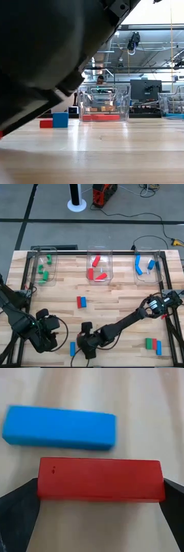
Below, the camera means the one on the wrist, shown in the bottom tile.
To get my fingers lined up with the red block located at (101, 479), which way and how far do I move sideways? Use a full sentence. I need to move sideways to line up with the red block located at (101, 479), and the move is 3 millimetres left.
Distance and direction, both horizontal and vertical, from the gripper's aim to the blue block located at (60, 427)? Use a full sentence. The alignment correction needed for the blue block located at (60, 427) in the gripper's own frame is 29 millimetres left and 36 millimetres up.
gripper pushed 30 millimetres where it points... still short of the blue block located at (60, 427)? Nope
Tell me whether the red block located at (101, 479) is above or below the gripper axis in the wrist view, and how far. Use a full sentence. The TCP, moving up or down in the tool frame to center on the red block located at (101, 479), needs to go 11 millimetres up.
